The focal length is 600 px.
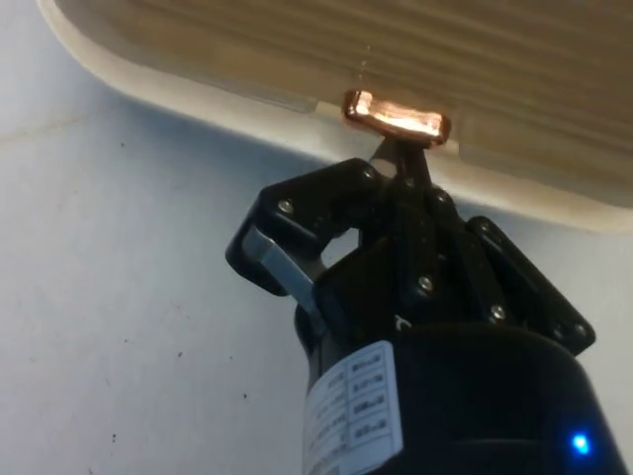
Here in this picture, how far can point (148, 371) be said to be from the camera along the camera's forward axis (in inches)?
17.32

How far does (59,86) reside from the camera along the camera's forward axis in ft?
1.331

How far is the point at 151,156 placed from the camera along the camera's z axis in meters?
0.417

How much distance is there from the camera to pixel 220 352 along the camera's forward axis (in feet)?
1.447

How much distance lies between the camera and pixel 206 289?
0.433 meters

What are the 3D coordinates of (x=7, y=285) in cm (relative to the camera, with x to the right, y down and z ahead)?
(-21.7, 2.6, 42.4)

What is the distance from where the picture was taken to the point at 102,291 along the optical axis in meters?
0.429

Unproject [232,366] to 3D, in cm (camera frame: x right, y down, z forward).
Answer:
(-6.3, 8.7, 44.3)

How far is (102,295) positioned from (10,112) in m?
0.137

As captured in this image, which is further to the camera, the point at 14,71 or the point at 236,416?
the point at 236,416

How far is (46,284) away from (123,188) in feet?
0.285

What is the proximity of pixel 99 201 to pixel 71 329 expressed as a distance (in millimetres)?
94

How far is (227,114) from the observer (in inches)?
10.25

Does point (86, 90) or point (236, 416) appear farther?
point (236, 416)

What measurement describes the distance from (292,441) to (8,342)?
0.710 feet

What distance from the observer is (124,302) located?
0.431 metres

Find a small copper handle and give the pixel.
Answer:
(396, 116)

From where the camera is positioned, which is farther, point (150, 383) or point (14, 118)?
point (150, 383)
